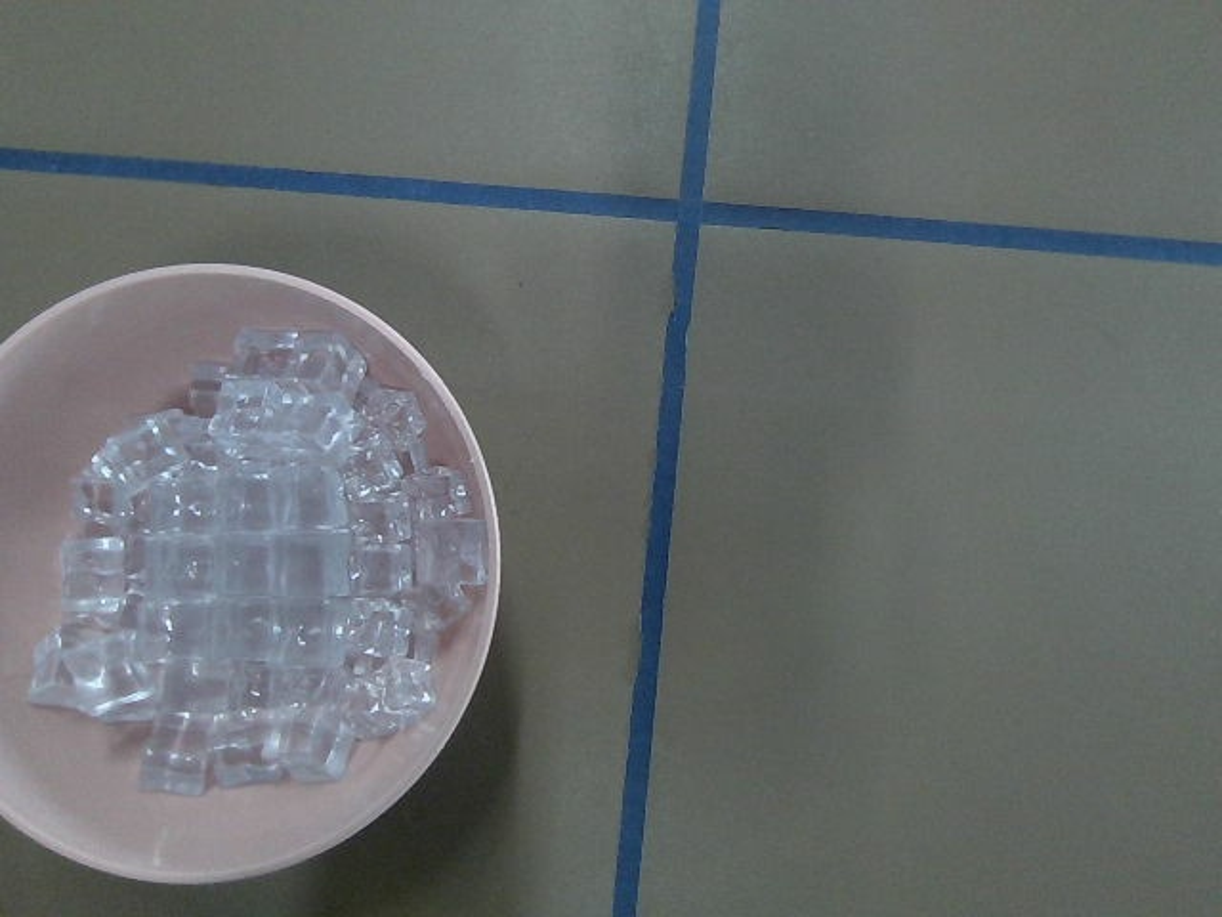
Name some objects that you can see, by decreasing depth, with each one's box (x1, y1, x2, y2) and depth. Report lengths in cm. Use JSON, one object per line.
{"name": "clear plastic cube", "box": [187, 361, 227, 418], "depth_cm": 35.0}
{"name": "clear plastic cube", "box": [363, 388, 430, 472], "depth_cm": 33.6}
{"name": "clear plastic cube", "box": [348, 491, 412, 543], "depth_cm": 33.4}
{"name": "clear plastic cube", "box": [351, 541, 414, 598], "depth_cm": 33.2}
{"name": "clear plastic cube", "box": [61, 537, 126, 615], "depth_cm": 33.2}
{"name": "clear plastic cube", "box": [342, 424, 405, 501], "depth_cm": 33.1}
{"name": "clear plastic cube", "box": [137, 464, 218, 533], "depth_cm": 32.8}
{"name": "clear plastic cube", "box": [212, 711, 284, 787], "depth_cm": 32.7}
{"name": "clear plastic cube", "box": [141, 533, 220, 602], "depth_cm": 32.7}
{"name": "clear plastic cube", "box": [414, 518, 487, 590], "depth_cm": 32.6}
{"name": "clear plastic cube", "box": [279, 707, 353, 781], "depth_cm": 32.6}
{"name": "clear plastic cube", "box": [216, 460, 294, 531], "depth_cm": 32.6}
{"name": "clear plastic cube", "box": [139, 713, 216, 795], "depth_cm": 32.6}
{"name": "clear plastic cube", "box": [284, 462, 348, 529], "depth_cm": 32.6}
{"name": "clear plastic cube", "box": [279, 598, 346, 669], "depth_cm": 32.6}
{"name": "clear plastic cube", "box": [277, 531, 351, 598], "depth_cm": 32.5}
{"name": "clear plastic cube", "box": [160, 657, 233, 714], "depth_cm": 32.5}
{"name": "clear plastic cube", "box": [220, 531, 281, 596], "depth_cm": 32.5}
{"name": "clear plastic cube", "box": [223, 596, 283, 663], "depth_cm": 32.4}
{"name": "pink bowl", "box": [0, 266, 500, 883], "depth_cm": 32.2}

